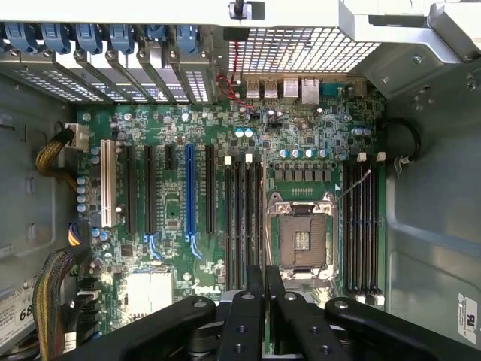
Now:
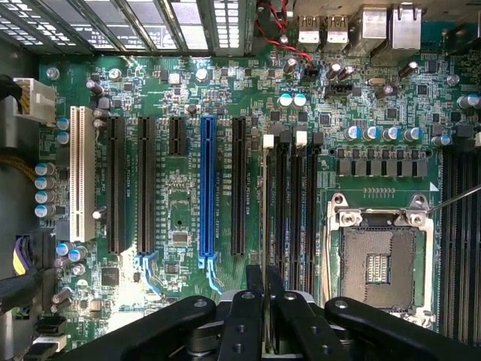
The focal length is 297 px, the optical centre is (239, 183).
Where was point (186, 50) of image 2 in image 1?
[174, 101]
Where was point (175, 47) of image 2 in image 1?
[167, 99]
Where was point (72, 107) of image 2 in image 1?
[102, 141]
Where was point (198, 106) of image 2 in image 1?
[183, 137]
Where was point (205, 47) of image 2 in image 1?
[186, 100]
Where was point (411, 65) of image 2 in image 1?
[318, 110]
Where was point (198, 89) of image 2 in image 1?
[182, 126]
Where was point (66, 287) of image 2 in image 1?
[97, 258]
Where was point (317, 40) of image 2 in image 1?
[258, 96]
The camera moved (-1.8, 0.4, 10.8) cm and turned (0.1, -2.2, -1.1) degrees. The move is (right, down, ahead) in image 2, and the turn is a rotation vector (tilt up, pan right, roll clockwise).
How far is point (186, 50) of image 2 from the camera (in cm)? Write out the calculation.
Same point in image 1: (174, 101)
Lens distortion: small
Corrected for the turn = (174, 101) rotated by (-0.1, 2.2, 1.1) degrees = (187, 101)
Shift in y = 101 - 50 = 51 px
Pixels from centre = 101 - 183 = -82 px
Depth = (focal length * move down - pixels from centre * move ahead) / shift = (297 * 0.4 - (-82) * 10.8) / 51 = (118.8 - (-885.6)) / 51 = 1004.4 / 51 = 19.7 cm
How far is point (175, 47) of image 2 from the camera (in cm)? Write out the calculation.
Same point in image 1: (167, 99)
Lens distortion: small
Corrected for the turn = (167, 99) rotated by (-0.1, 2.2, 1.1) degrees = (181, 99)
Shift in y = 99 - 47 = 52 px
Pixels from centre = 99 - 183 = -84 px
Depth = (focal length * move down - pixels from centre * move ahead) / shift = (297 * 0.4 - (-84) * 10.8) / 52 = (118.8 - (-907.2)) / 52 = 1026 / 52 = 19.7 cm
